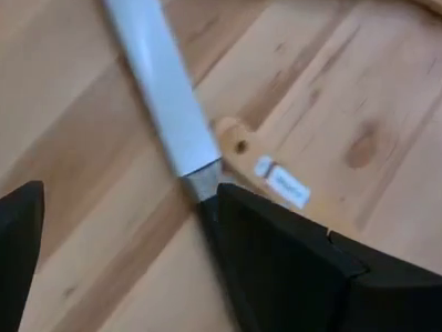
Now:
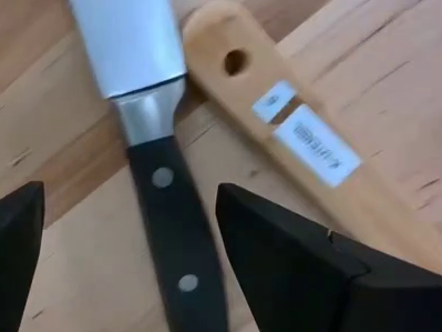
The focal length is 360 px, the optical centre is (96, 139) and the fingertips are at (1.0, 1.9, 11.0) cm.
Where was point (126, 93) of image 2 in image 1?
[193, 172]
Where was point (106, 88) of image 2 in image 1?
[181, 169]
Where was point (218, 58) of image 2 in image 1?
[232, 146]
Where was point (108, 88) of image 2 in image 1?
[182, 169]
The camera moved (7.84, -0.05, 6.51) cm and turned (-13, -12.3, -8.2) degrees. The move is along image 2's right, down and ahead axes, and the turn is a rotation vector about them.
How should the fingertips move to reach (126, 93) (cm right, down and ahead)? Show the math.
Match in image 1: (193, 172)
Lens distortion: small
Corrected for the turn = (193, 172) rotated by (13, 12.3, 8.2) degrees = (282, 110)
Disparity in x = 282 - 126 = 156 px
Pixels from centre = 282 - 96 = 186 px
Depth = (focal length × move right - pixels from centre × move ahead) / disparity = (360 × 7.84 - 186 × 6.51) / 156 = (2822.4 - 1210.86) / 156 = 1611.54 / 156 = 10.3 cm
Right of the camera = (x - centre x) × depth / focal length = (126 - 96) × 10.3 / 360 = 0.9 cm
Down from the camera = (y - centre y) × depth / focal length = (93 - 139) × 10.3 / 360 = -1.3 cm
Offset = (right, down, depth) - fingertips = (0.9, -1.3, 10.3) - (1.0, 1.9, 11.0) = (-0.1, -3.2, -0.7) cm
Is that point where the fingertips would close? no
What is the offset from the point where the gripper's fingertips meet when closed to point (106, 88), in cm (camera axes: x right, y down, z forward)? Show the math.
Match in image 1: (181, 169)
Lens distortion: small
Corrected for the turn = (181, 169) rotated by (13, 12.3, 8.2) degrees = (269, 105)
Disparity in x = 269 - 106 = 163 px
Pixels from centre = 269 - 96 = 173 px
Depth = (focal length × move right - pixels from centre × move ahead) / disparity = (360 × 7.84 - 173 × 6.51) / 163 = (2822.4 - 1126.23) / 163 = 1696.17 / 163 = 10.4 cm
Right of the camera = (x - centre x) × depth / focal length = (106 - 96) × 10.4 / 360 = 0.3 cm
Down from the camera = (y - centre y) × depth / focal length = (88 - 139) × 10.4 / 360 = -1.5 cm
Offset = (right, down, depth) - fingertips = (0.3, -1.5, 10.4) - (1.0, 1.9, 11.0) = (-0.7, -3.4, -0.6) cm
Is that point where the fingertips would close? no
